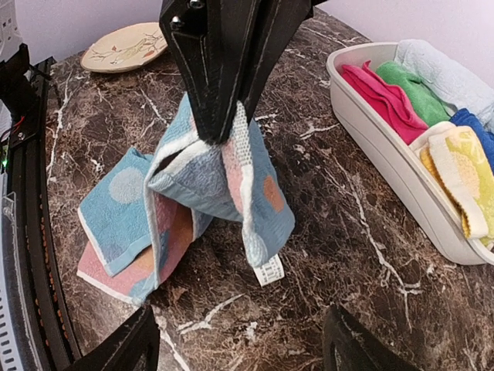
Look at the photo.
The left/right gap between the gripper fingers and the towel at (112, 212) measures 5.6 in to the left.
Moving straight along its axis, the tool tip reaches the level of the towel at (112, 212) after 6.7 in.
The in-plane displacement between the gripper axis and the cloth at (388, 100) amounts to 7.3 in to the right and 2.4 in up.
Only counting the approach direction, the cloth at (388, 100) is forward of the fingertip plane by 9.5 in.
